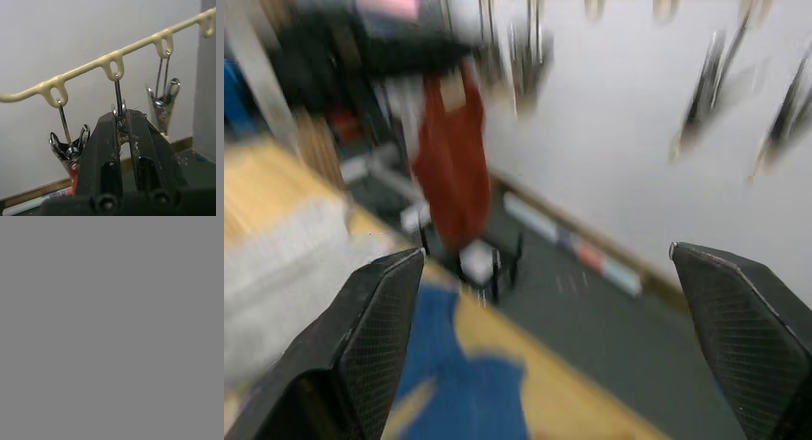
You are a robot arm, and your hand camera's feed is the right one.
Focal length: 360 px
Checking the point at column 352, row 372 against the point at column 254, row 218, the one with less depth is the point at column 352, row 372.
Of the point at column 551, row 412 and the point at column 378, row 39, nearest the camera position is the point at column 378, row 39.
By my estimate, the point at column 475, row 321 is 32 centimeters from the camera.
The real-world distance between the point at column 415, row 291 and the point at column 475, row 321 is approximately 23 centimeters.
In this image, the depth of the point at column 289, row 295 is roughly 33 centimeters.
The camera is separated from the point at column 415, row 291 by 10 centimeters.
Measured in 3D, the distance from the point at column 352, row 372 to the point at column 289, row 295 is 33 centimeters.
